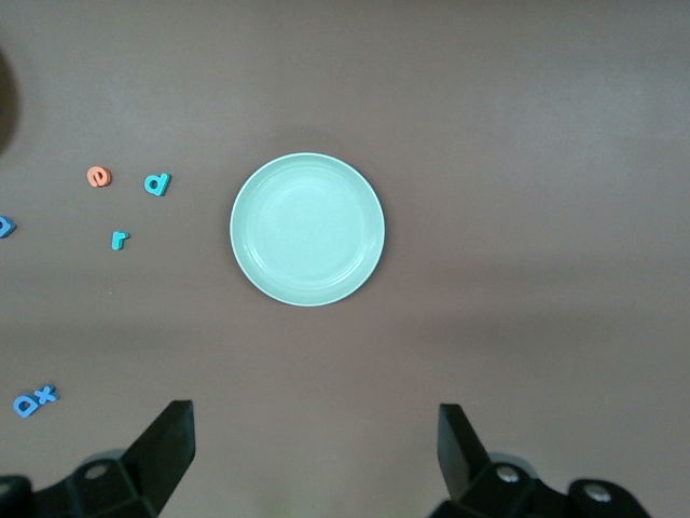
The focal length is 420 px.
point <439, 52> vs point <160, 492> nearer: point <160, 492>
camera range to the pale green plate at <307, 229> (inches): 22.0
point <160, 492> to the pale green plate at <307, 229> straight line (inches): 17.7
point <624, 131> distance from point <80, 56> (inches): 27.7
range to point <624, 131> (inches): 21.4
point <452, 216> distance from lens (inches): 22.1
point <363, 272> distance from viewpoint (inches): 21.8
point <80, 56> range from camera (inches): 20.3
